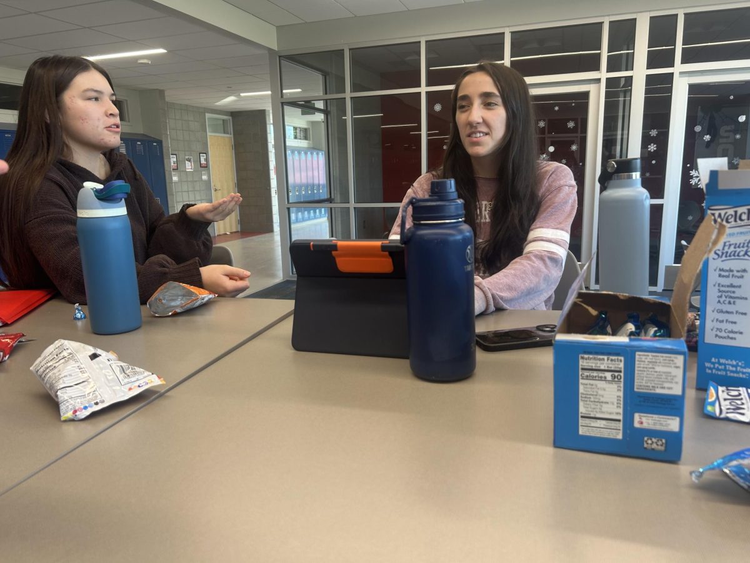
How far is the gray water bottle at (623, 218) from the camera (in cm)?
96.3
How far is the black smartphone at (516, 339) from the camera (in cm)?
87.9
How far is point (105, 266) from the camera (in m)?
0.980
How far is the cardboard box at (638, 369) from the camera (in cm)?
51.6
